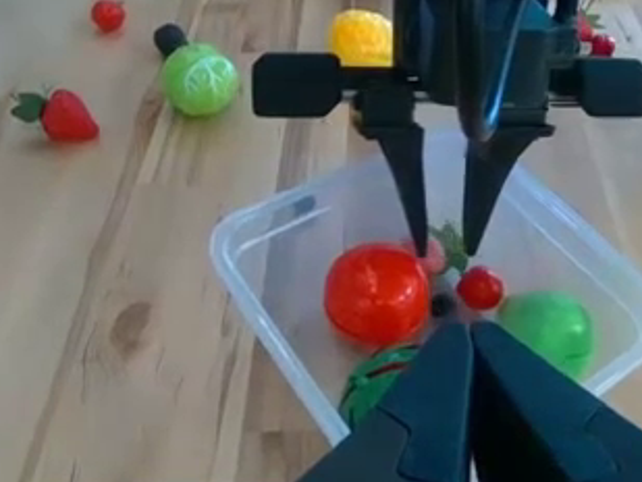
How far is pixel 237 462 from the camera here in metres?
0.324

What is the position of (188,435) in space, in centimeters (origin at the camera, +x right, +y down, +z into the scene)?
(-6.2, 9.3, 33.3)

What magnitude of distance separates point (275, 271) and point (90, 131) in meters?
0.168

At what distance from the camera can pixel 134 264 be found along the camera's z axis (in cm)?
40.1

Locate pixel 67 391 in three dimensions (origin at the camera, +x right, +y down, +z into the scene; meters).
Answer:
(-0.123, 0.074, 0.349)

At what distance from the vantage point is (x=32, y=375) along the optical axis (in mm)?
355

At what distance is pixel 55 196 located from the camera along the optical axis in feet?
1.434

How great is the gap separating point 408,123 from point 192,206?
0.177 metres

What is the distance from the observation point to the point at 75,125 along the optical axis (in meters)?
0.459

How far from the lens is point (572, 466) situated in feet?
0.192

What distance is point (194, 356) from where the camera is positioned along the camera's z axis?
36.2 centimetres

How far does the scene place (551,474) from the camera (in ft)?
0.198

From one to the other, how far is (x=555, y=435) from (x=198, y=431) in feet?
0.953

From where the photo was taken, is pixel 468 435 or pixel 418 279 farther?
pixel 418 279

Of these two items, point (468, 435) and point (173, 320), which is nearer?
point (468, 435)

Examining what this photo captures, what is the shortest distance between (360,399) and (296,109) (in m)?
0.135

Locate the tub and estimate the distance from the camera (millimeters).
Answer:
(279,266), 401 millimeters

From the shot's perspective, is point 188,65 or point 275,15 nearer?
point 188,65
